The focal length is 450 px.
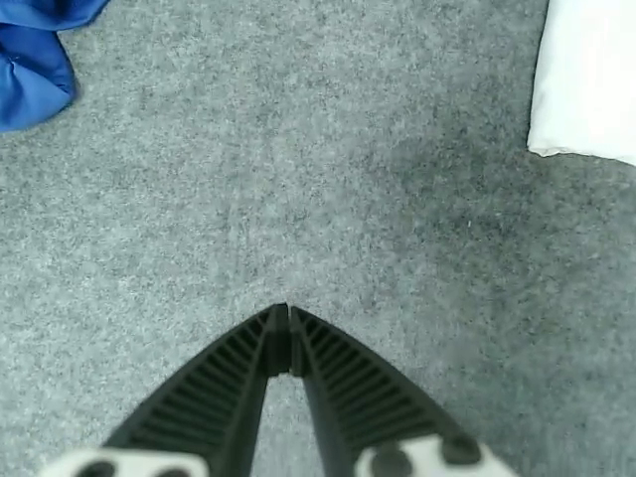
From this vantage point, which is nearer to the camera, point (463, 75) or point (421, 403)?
point (421, 403)

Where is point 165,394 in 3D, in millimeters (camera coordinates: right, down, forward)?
(-30, 33, 94)

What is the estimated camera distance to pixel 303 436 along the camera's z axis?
10.42 inches

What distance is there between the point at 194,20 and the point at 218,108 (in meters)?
0.044

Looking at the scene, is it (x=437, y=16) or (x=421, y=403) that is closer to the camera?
(x=421, y=403)

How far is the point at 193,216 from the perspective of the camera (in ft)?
0.794

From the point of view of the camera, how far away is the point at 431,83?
0.231 m

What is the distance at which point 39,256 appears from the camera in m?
0.246

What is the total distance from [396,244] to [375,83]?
85 millimetres

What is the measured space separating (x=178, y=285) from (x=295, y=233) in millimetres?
71

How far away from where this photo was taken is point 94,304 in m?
0.251

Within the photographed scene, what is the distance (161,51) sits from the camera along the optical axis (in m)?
0.231

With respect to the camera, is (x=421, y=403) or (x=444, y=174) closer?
(x=421, y=403)

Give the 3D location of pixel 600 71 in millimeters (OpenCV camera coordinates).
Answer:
(146, -83, 228)

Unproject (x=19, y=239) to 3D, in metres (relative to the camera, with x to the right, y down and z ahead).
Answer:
(-0.156, 0.003, 0.244)

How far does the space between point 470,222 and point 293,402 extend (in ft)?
0.465

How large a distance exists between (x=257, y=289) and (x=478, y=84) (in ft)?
0.516

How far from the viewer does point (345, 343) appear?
11.2 cm

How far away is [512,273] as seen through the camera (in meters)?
0.246

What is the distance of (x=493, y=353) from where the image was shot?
0.254 m

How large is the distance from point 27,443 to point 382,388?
26.4 cm
